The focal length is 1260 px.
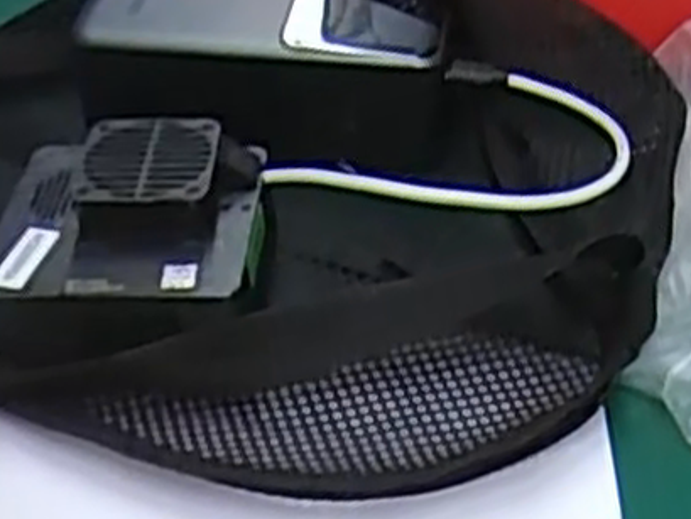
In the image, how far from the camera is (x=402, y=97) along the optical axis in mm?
441

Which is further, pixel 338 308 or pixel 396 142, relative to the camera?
pixel 396 142

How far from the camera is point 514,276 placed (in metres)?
0.369

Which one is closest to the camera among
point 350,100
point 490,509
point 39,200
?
point 490,509

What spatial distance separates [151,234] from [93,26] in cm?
10.1

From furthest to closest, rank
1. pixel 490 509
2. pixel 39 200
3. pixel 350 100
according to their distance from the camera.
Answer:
pixel 350 100 > pixel 39 200 > pixel 490 509

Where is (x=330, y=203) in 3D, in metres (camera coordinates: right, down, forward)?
(-0.005, -0.018, 0.403)

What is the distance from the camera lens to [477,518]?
1.137 ft

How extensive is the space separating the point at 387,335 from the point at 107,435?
3.30 inches

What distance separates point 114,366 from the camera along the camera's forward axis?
0.369m

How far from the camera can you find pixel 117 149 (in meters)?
0.403

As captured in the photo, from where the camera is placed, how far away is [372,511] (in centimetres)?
35.3

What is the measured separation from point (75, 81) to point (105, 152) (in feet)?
0.230

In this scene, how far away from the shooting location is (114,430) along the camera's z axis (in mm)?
363

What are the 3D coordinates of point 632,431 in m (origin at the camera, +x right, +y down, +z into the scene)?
(0.086, 0.052, 0.376)

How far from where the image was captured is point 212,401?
38.0 cm

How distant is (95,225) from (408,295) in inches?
3.73

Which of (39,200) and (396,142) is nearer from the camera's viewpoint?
(39,200)

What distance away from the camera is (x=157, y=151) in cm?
40.1

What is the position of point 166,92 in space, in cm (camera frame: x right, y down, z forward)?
(-6.3, -5.9, 45.1)

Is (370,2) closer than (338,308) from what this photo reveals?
No

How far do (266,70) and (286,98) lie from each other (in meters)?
0.016

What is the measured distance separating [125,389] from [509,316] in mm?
114
